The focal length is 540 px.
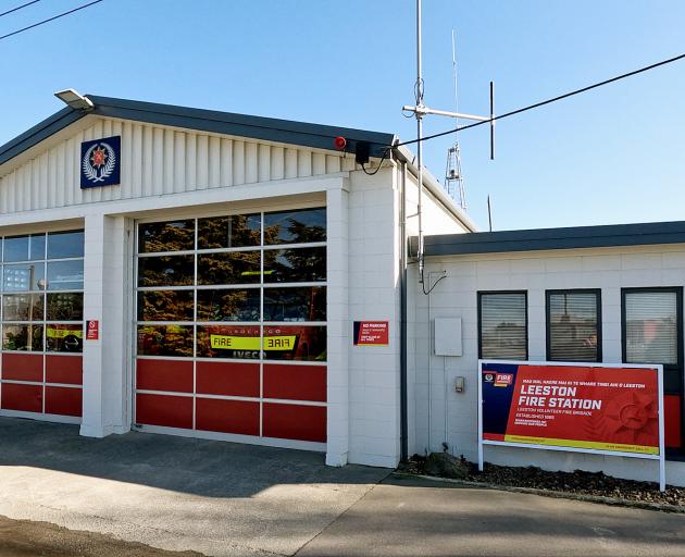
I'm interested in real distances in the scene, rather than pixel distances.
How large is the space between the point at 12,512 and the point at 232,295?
13.8 feet

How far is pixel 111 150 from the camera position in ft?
31.7

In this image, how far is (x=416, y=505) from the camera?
6.00 metres

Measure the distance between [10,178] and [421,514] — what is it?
10.1 meters

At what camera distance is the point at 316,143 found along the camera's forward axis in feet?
25.5

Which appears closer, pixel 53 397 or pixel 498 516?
pixel 498 516

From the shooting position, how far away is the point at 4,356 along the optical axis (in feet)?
37.0

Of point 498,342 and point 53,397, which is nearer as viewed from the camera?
point 498,342

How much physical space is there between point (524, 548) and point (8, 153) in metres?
11.0

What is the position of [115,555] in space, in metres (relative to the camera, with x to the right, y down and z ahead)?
(-2.02, 2.46, 4.84)

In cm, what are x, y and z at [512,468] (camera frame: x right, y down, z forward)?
(228, 255, 730)

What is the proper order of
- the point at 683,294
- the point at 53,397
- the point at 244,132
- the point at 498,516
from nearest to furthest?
the point at 498,516 < the point at 683,294 < the point at 244,132 < the point at 53,397

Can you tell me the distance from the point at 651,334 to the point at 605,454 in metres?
1.68

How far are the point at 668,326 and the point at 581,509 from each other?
2.70 m

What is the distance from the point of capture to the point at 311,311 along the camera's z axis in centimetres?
832

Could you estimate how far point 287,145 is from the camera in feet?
26.7

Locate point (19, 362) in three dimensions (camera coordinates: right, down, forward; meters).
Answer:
(-6.58, 1.71, 11.06)

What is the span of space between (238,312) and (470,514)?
480cm

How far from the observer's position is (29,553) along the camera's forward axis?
193 inches

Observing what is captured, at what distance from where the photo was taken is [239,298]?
8906 mm

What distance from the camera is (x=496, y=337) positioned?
7.77m

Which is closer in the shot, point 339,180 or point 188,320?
point 339,180

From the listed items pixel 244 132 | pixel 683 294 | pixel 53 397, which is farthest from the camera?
pixel 53 397
